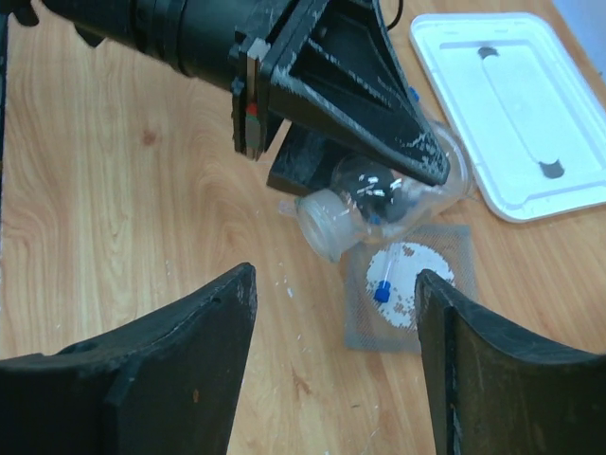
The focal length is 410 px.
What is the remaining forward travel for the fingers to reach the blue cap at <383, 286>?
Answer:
Around 10.5 centimetres
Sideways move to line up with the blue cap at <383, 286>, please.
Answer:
Right 3.4 centimetres
